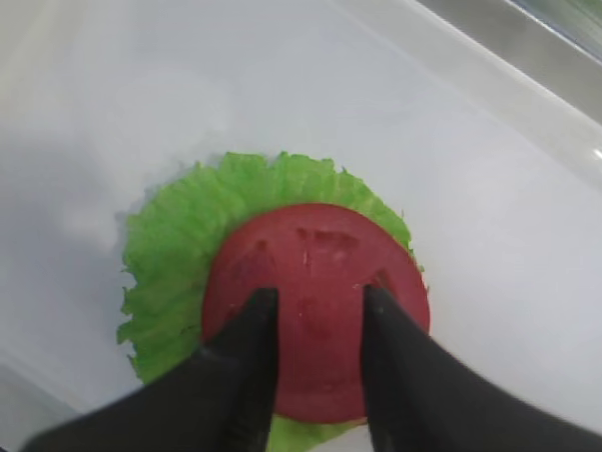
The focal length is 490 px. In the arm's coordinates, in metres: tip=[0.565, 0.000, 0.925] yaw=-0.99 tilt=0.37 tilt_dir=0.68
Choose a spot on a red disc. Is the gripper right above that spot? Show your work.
Red disc: at (314, 260)
Where the gripper would land: (325, 291)
Offset right in the picture ≈ -0.005 m
Offset up in the picture ≈ 0.011 m
Picture right, in the arm's axes = (cos(yaw), sin(yaw)) = (cos(-0.99), sin(-0.99)) = (0.549, -0.836)
Picture up, in the arm's axes = (-sin(yaw), cos(yaw)) = (0.836, 0.549)
Move = offset right × picture right + offset up × picture up = -0.005 × (0.549, -0.836) + 0.011 × (0.836, 0.549) = (0.006, 0.010) m
Target = tip + move = (0.565, 0.000) + (0.006, 0.010) = (0.571, 0.010) m
Distance to move = √(0.006² + 0.010²) = 0.012 m
Lined up (within 0.02 m)? 0.012 < 0.02, so yes
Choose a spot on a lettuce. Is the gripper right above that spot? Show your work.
Lettuce: at (164, 254)
Where the gripper would land: (325, 291)
Offset right in the picture ≈ -0.062 m
Offset up in the picture ≈ 0.012 m
Picture right, in the arm's axes = (cos(yaw), sin(yaw)) = (cos(-0.99), sin(-0.99)) = (0.549, -0.836)
Picture up, in the arm's axes = (-sin(yaw), cos(yaw)) = (0.836, 0.549)
Move = offset right × picture right + offset up × picture up = -0.062 × (0.549, -0.836) + 0.012 × (0.836, 0.549) = (-0.024, 0.058) m
Target = tip + move = (0.565, 0.000) + (-0.024, 0.058) = (0.541, 0.058) m
Distance to move = √((-0.024)² + 0.058²) = 0.063 m
Lined up (within 0.02 m)? 0.063 ≥ 0.02, so no
